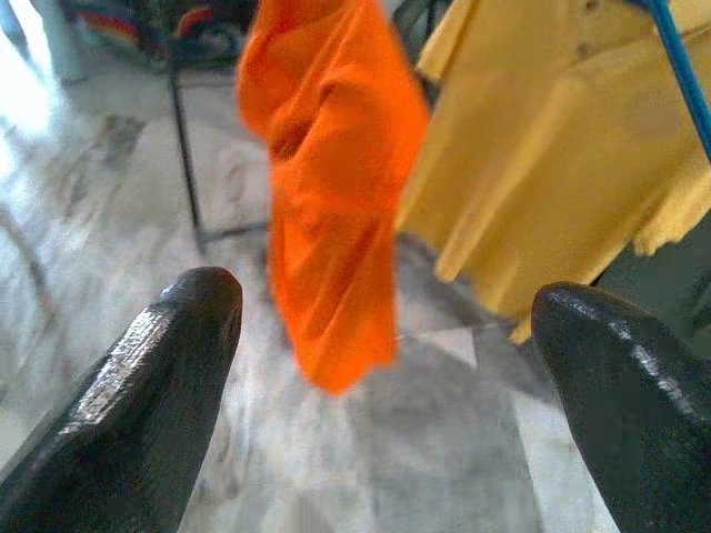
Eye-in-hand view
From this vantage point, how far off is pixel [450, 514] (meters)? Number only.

0.780

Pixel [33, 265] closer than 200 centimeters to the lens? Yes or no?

Yes.

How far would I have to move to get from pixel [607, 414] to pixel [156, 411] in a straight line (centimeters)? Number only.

7.0

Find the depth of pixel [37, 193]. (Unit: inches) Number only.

40.9

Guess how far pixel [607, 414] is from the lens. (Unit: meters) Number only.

0.074

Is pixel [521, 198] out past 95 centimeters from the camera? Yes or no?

No.

